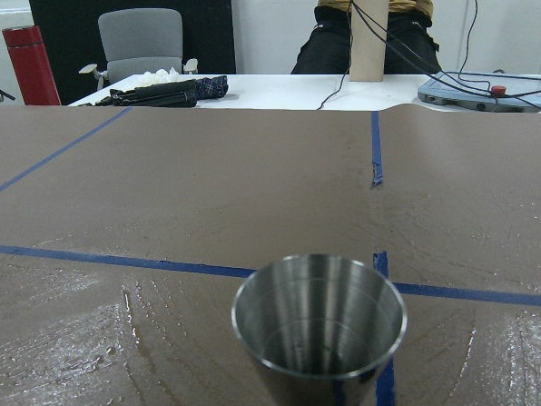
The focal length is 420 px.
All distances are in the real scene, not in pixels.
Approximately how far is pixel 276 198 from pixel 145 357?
0.207 metres

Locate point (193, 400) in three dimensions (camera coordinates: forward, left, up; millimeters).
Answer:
(223, 41, -105)

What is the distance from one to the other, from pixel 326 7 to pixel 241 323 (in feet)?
5.292

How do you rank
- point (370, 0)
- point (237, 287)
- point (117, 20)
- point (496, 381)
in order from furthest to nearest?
point (117, 20), point (370, 0), point (237, 287), point (496, 381)

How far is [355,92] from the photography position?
111.1cm

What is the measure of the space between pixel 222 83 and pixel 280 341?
40.70 inches

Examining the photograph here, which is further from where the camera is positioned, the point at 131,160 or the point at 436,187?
the point at 131,160

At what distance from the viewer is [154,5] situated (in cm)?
227.1

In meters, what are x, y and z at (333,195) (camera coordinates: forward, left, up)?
(0.415, -0.062, 0.007)

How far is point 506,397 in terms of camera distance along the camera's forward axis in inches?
8.56

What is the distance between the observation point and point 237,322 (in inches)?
4.65

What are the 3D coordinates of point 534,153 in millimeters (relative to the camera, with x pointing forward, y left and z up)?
(480, -299, 57)

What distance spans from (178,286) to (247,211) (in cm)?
11.4

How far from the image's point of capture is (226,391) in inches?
8.94

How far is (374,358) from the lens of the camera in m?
0.128

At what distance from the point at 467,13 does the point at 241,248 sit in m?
2.368

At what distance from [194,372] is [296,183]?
243mm

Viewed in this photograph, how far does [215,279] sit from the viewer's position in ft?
1.017

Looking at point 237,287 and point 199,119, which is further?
point 199,119

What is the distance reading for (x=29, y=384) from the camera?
0.775 feet

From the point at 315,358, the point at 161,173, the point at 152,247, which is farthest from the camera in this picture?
the point at 161,173

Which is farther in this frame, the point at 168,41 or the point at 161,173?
the point at 168,41

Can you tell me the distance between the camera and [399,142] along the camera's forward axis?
0.525 m
